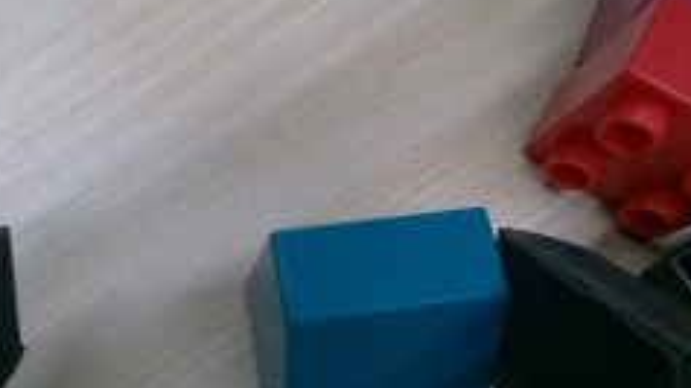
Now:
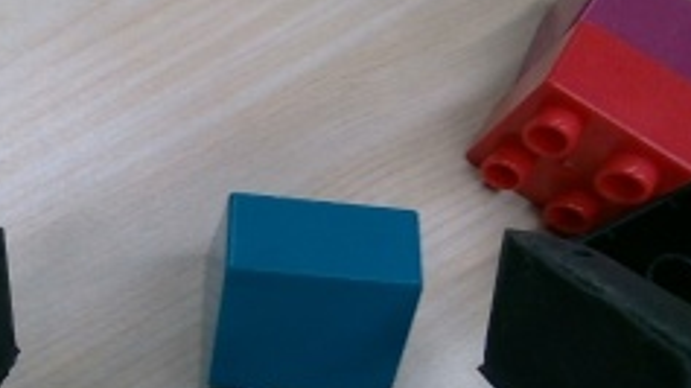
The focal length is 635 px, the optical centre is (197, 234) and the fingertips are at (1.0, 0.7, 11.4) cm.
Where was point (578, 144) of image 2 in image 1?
[665, 141]
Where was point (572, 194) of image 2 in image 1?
[653, 194]
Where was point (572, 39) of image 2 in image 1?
[655, 16]
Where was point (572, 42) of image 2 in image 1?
[656, 19]
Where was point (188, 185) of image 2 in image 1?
[210, 204]
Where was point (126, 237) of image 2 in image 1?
[145, 268]
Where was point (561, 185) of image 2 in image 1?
[638, 184]
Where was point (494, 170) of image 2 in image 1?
[559, 170]
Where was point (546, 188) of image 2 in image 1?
[620, 187]
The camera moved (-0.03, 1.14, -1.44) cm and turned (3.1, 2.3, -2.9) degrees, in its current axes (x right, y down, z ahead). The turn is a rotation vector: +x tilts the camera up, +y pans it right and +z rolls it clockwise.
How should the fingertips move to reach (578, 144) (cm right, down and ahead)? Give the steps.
Match in image 1: (665, 141)
Lens distortion: small
Corrected for the turn = (665, 141) rotated by (-3.1, -2.3, 2.9) degrees = (628, 200)
Disparity in y = 200 − 144 = 56 px
Pixels from centre = 200 − 234 = -34 px
Depth = (focal length × move down − pixels from centre × move ahead) / disparity = (635 × 1.14 − (-34) × (-1.44)) / 56 = (723.9 − 48.96) / 56 = 674.94 / 56 = 12.1 cm
Right of the camera = (x − centre x) × depth / focal length = (578 − 197) × 12.1 / 635 = 7.3 cm
Down from the camera = (y − centre y) × depth / focal length = (144 − 234) × 12.1 / 635 = -1.7 cm
From the fingertips = (right, down, depth) − fingertips = (7.3, -1.7, 12.1) − (1.0, 0.7, 11.4) = (6.3, -2.4, 0.7) cm
Would closing now pinch that exact spot? no
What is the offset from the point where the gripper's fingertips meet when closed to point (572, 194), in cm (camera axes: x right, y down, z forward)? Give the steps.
Match in image 1: (653, 194)
Lens distortion: small
Corrected for the turn = (653, 194) rotated by (-3.1, -2.3, 2.9) degrees = (616, 251)
Disparity in y = 251 − 194 = 57 px
Pixels from centre = 251 − 234 = 17 px
Depth = (focal length × move down − pixels from centre × move ahead) / disparity = (635 × 1.14 − 17 × (-1.44)) / 57 = (723.9 − (-24.48)) / 57 = 748.38 / 57 = 13.1 cm
Right of the camera = (x − centre x) × depth / focal length = (572 − 197) × 13.1 / 635 = 7.7 cm
Down from the camera = (y − centre y) × depth / focal length = (194 − 234) × 13.1 / 635 = -0.8 cm
From the fingertips = (right, down, depth) − fingertips = (7.7, -0.8, 13.1) − (1.0, 0.7, 11.4) = (6.7, -1.5, 1.7) cm
Would closing now pinch that exact spot? no
